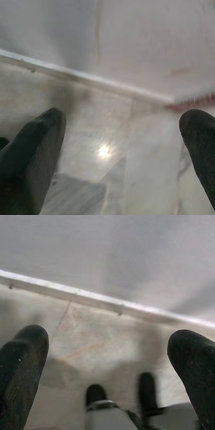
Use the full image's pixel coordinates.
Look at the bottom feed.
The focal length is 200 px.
1. Estimate the distance from the camera to the skirting strip seen at column 84, row 297.
Roughly 23.5 inches.
2. Tell me which of pixel column 84, row 283 and pixel column 57, row 319 is more distant from the lens.
Farther: pixel column 57, row 319
3. is the camera less than 5 inches away from pixel column 213, row 407
(Y/N)
Y
